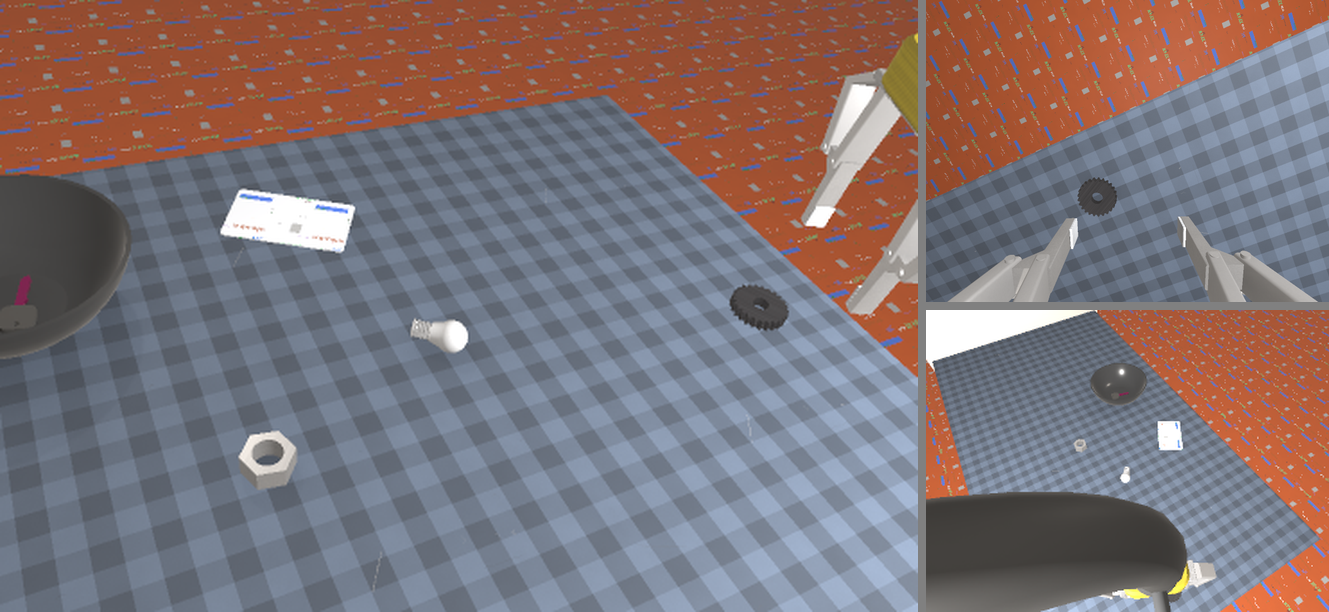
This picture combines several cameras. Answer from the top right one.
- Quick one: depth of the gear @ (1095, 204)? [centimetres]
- 22.3 centimetres
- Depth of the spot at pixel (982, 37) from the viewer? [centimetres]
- 87.9 centimetres
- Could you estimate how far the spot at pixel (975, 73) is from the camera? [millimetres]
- 908 millimetres
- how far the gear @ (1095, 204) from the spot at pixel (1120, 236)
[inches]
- 1.9 inches
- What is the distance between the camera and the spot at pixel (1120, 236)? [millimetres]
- 237 millimetres
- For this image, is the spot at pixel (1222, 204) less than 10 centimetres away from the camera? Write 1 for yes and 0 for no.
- 0
